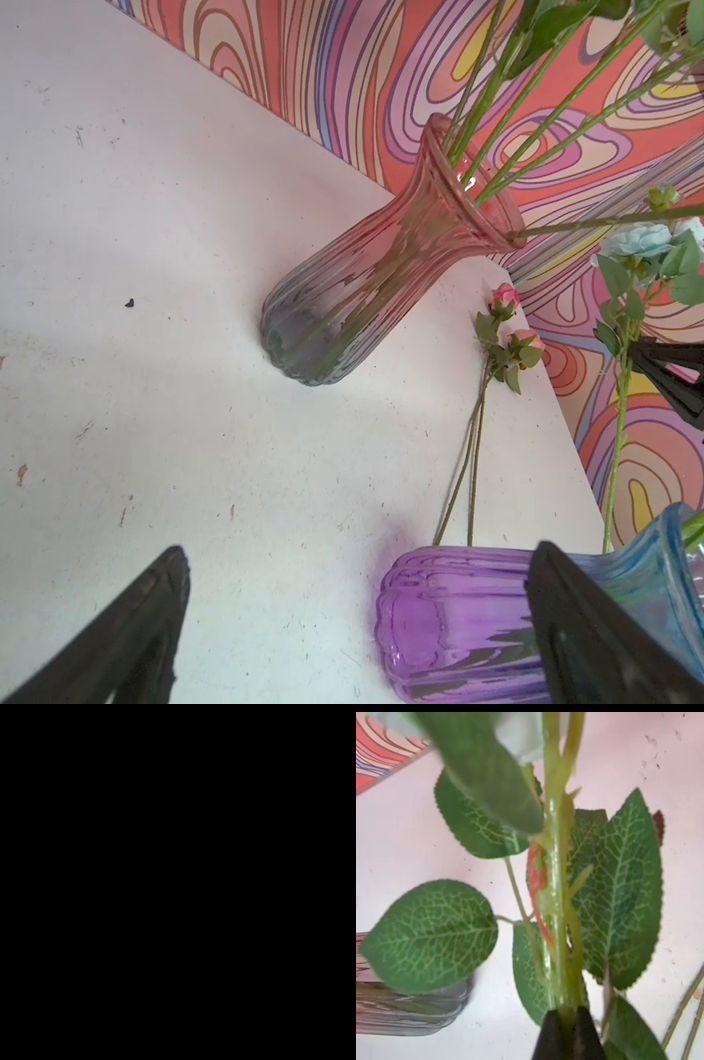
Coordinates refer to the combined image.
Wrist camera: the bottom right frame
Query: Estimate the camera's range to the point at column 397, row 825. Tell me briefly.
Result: The point at column 397, row 825 appears at a camera distance of 55.7 centimetres.
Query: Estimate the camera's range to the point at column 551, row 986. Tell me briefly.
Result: The point at column 551, row 986 appears at a camera distance of 9.8 centimetres.
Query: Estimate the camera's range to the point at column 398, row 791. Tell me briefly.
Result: The point at column 398, row 791 appears at a camera distance of 58.0 centimetres.
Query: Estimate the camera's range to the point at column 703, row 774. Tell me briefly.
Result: The point at column 703, row 774 appears at a camera distance of 27.7 centimetres.
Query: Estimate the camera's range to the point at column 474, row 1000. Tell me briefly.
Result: The point at column 474, row 1000 appears at a camera distance of 38.7 centimetres.
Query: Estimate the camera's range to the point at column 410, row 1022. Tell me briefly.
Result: The point at column 410, row 1022 appears at a camera distance of 34.6 centimetres.
